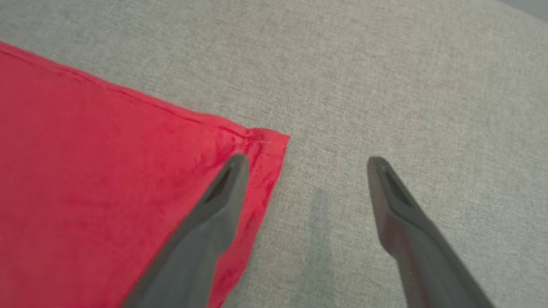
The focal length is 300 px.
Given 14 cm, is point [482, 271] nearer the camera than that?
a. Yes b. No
b. No
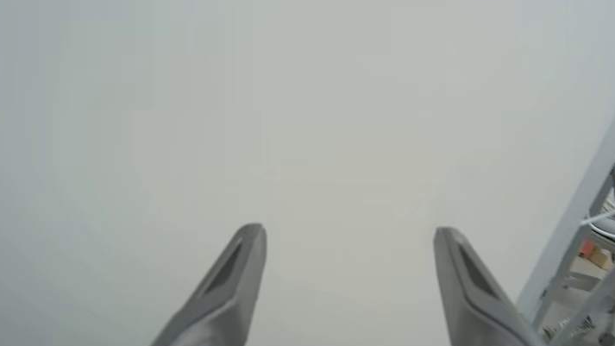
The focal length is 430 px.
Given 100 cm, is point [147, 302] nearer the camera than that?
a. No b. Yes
b. Yes
